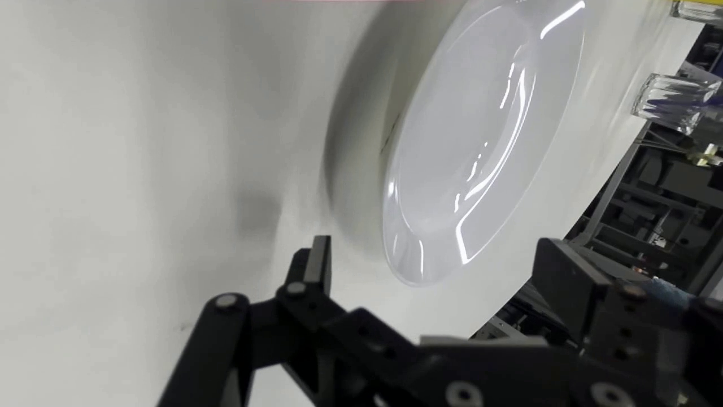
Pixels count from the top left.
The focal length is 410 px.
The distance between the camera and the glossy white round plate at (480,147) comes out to 27 cm.
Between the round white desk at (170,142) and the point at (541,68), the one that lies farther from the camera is the point at (541,68).
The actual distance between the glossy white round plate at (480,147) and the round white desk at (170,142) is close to 20 cm.
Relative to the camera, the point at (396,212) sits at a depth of 22 cm.
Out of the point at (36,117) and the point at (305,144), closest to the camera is the point at (36,117).
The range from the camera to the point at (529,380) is 9 cm.
